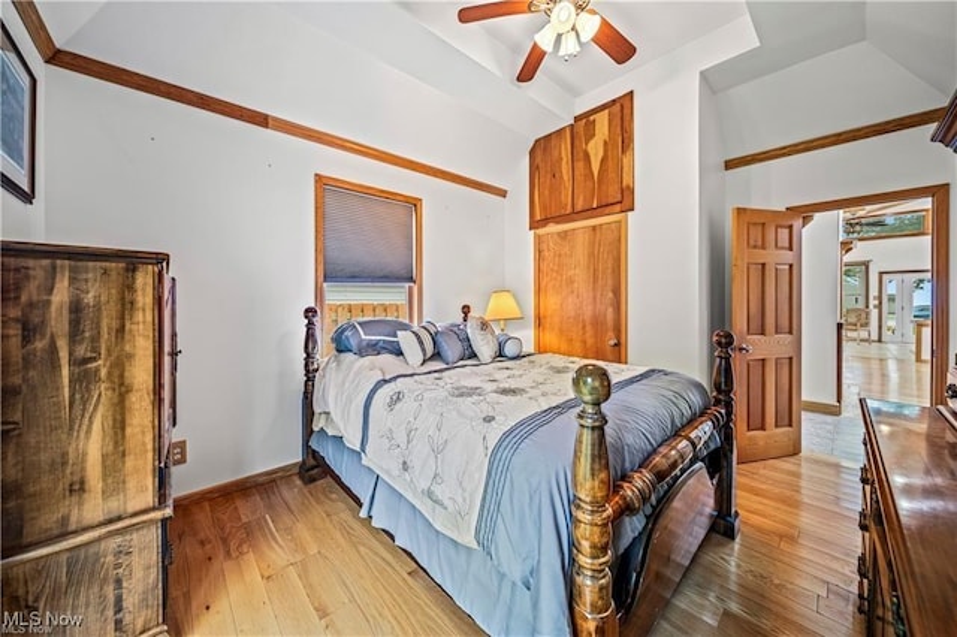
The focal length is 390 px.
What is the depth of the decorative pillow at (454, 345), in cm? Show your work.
Edge pixels: (445, 326), (459, 362)
Physical size: about 26.1 cm
Size in the image = sqrt((459 - 445)^2 + (362 - 326)^2) = 39 px
Distance = focal length * physical size / size in the image = 390 * 26.1 / 39 = 261.0 cm
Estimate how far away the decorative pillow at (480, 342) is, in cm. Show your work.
Edge pixels: (472, 316), (487, 363)
Physical size: about 35.6 cm
Size in the image = sqrt((487 - 472)^2 + (363 - 316)^2) = 49 px
Distance = focal length * physical size / size in the image = 390 * 35.6 / 49 = 283.3 cm
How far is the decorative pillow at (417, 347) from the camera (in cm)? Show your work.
Edge pixels: (417, 325), (417, 367)
Physical size: about 28.2 cm
Size in the image = 367 - 325 = 42 px
Distance = focal length * physical size / size in the image = 390 * 28.2 / 42 = 261.9 cm
